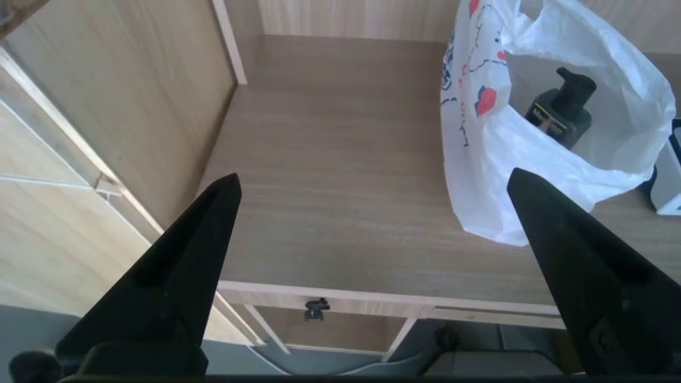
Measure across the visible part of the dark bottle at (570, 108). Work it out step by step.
Actual size ~ 5.7 cm
Endpoints: (547, 91), (590, 122)
Apparent size = sqrt((590 - 547)**2 + (122 - 91)**2) = 53 px
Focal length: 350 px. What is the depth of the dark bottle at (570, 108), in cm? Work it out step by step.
Depth = focal length * actual size / apparent size = 350 * 5.7 / 53 = 37.6 cm
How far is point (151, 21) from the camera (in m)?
0.356
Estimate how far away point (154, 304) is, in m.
0.077
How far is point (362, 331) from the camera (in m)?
0.909
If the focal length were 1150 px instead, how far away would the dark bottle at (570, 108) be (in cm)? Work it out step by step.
Depth = focal length * actual size / apparent size = 1150 * 5.7 / 53 = 123.7 cm
